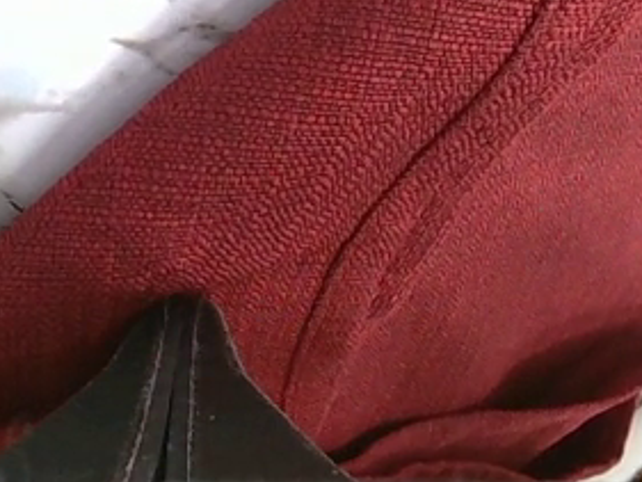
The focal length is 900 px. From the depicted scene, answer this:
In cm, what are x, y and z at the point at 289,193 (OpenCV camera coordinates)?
(-0.5, -0.7, 13.1)

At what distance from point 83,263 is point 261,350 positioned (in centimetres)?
5.0

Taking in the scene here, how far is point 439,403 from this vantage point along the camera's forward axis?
0.798ft

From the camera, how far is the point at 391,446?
23.5 cm

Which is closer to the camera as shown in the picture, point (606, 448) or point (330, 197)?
point (330, 197)

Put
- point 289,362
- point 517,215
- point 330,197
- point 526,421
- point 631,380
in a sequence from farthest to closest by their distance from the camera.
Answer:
point 631,380, point 526,421, point 517,215, point 289,362, point 330,197

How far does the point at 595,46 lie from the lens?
14.4 cm

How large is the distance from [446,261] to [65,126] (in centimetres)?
9.7

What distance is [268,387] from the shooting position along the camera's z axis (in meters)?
0.173

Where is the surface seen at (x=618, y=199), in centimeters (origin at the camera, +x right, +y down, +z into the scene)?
(7.0, -1.0, 22.2)

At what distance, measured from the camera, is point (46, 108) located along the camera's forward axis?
108 millimetres

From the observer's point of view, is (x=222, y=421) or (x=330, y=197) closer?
(x=222, y=421)

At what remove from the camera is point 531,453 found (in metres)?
0.282

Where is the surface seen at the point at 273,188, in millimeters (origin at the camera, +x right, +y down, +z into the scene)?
(-7, -8, 128)

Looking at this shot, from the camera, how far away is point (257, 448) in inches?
3.36

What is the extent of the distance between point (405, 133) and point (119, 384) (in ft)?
0.199

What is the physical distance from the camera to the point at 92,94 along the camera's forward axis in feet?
0.366

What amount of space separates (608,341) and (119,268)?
0.670 feet

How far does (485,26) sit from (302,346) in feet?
0.224

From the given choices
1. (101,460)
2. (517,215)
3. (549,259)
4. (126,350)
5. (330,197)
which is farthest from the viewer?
(549,259)

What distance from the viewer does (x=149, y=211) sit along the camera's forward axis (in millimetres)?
121

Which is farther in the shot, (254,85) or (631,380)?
(631,380)

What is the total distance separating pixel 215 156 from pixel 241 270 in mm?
23
